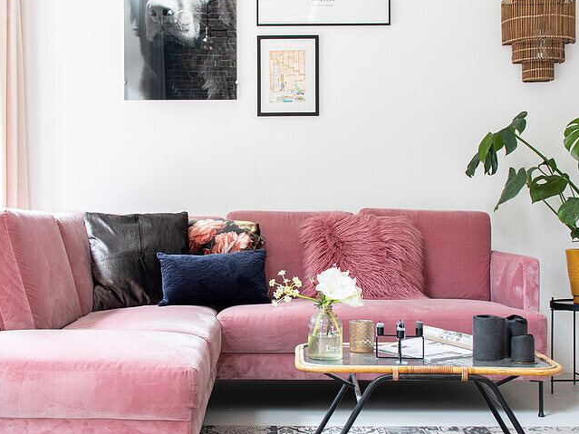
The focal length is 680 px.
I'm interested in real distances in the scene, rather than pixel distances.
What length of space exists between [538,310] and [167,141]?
217cm

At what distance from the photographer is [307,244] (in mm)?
3442

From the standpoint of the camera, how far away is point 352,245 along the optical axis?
3371 millimetres

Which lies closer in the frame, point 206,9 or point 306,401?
point 306,401

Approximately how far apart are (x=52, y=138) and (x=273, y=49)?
1.32 m

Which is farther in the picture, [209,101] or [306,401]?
[209,101]

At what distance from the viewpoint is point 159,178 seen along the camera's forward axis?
3.86 metres

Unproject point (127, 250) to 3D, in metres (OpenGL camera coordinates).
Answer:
(-0.75, -0.16, -3.23)

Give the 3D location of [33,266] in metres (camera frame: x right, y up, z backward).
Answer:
(-0.91, -0.18, -2.49)

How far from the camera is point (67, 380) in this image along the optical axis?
1863mm

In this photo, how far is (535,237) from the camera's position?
3.73 metres

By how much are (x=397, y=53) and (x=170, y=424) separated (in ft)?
8.61

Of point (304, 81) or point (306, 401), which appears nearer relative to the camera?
point (306, 401)

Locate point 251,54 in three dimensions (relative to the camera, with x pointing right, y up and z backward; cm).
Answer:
(-21, 91, -385)

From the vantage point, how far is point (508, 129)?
322cm

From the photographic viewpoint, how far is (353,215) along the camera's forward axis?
11.5ft

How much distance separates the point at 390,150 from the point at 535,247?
0.98 metres

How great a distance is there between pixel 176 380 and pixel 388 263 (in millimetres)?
1674

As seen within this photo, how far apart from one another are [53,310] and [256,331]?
32.1 inches

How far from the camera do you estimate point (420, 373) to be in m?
1.88

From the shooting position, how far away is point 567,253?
3.19 m
